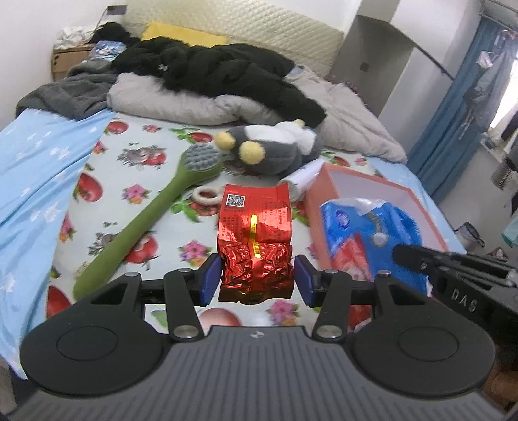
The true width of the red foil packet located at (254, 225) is 5.0 cm.
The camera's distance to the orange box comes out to 50.2 cm.
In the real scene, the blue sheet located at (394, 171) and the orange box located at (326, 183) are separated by 65.3 cm, point to point.
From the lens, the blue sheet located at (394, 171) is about 95.2 cm away.
